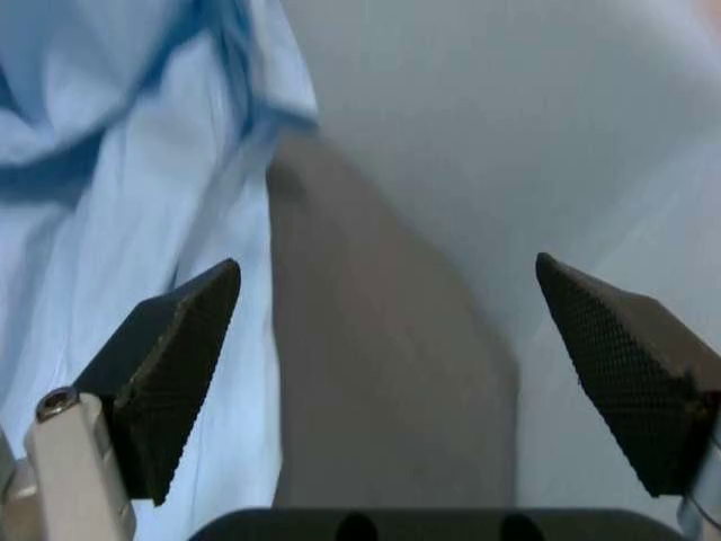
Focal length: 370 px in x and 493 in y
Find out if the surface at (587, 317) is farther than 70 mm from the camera yes
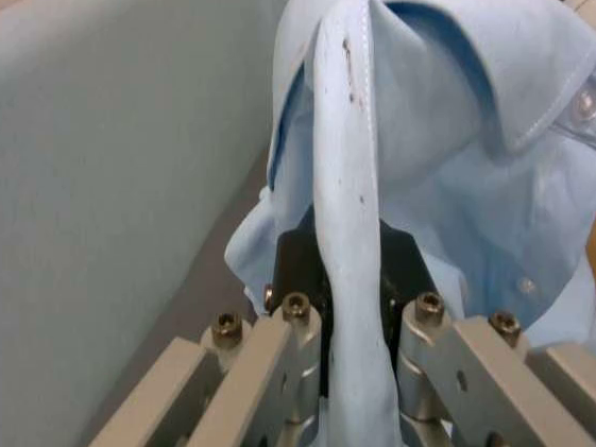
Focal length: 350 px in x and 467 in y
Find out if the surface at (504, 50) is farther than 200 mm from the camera no
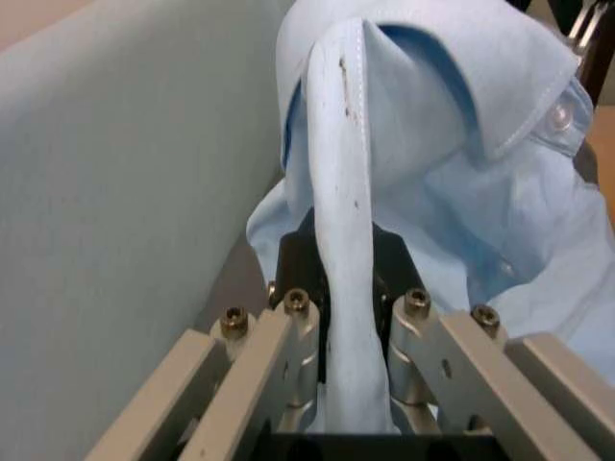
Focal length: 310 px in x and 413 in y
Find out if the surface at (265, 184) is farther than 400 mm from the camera yes
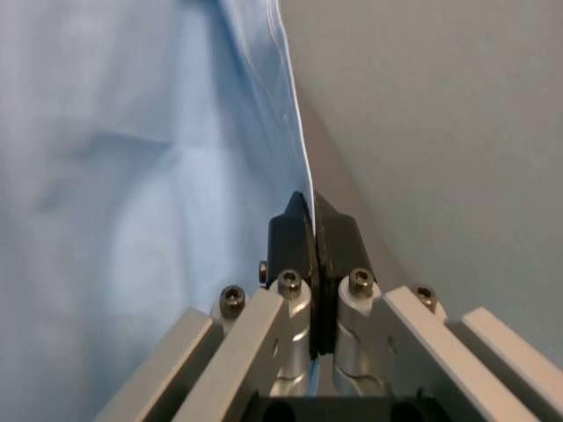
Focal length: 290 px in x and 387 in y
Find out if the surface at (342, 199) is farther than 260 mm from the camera yes
